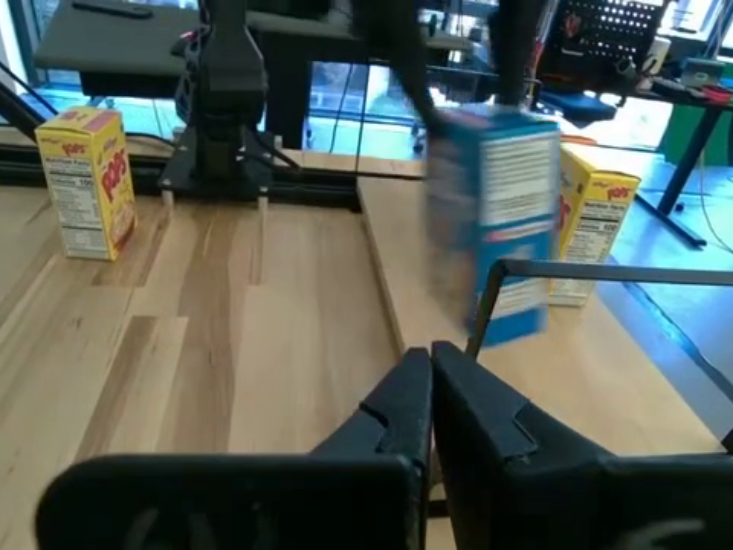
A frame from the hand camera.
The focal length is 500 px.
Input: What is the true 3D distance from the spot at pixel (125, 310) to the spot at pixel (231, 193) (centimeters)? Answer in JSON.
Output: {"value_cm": 21.2}
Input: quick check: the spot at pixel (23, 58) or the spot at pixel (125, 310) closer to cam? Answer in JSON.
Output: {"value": "spot at pixel (125, 310)"}
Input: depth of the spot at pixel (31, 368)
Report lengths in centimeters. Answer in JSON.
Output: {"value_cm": 35.5}
